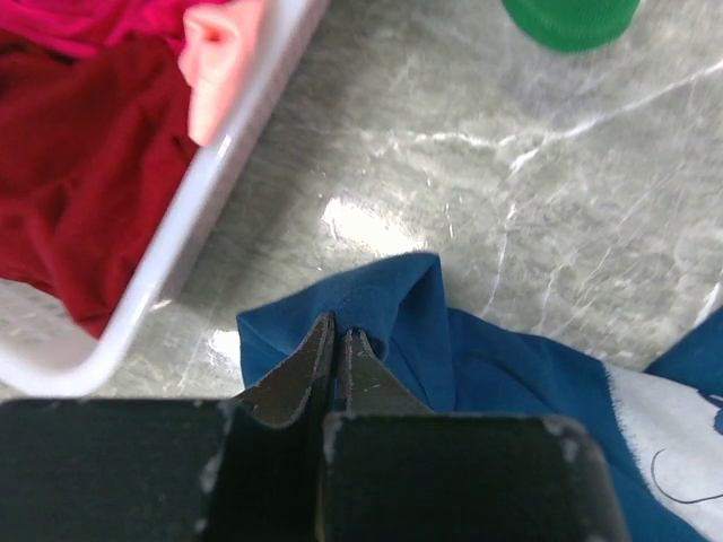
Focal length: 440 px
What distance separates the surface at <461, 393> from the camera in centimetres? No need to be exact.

Depth: 26 centimetres.

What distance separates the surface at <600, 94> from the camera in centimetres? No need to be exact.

Depth: 27 centimetres.

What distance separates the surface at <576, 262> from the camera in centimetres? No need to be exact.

Depth: 28 centimetres.

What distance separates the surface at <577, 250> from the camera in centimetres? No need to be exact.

Depth: 27 centimetres.

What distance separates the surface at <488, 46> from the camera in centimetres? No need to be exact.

Depth: 28 centimetres.

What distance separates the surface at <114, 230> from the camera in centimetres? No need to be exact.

Depth: 20 centimetres.

